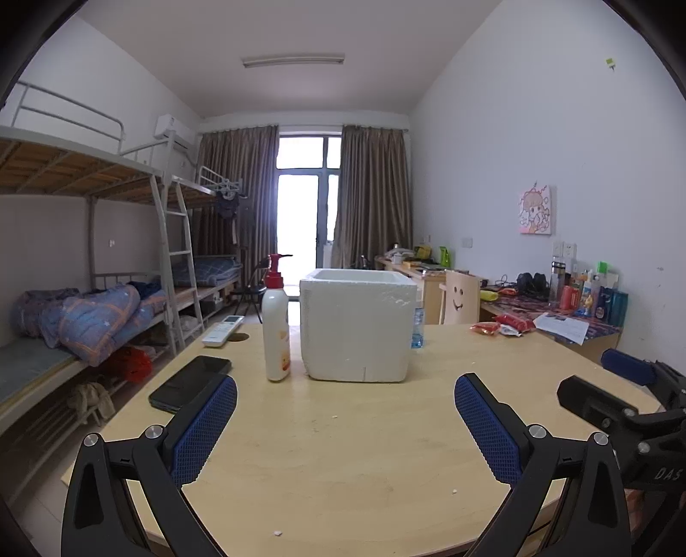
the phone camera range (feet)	1
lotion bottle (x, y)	x=275, y=324
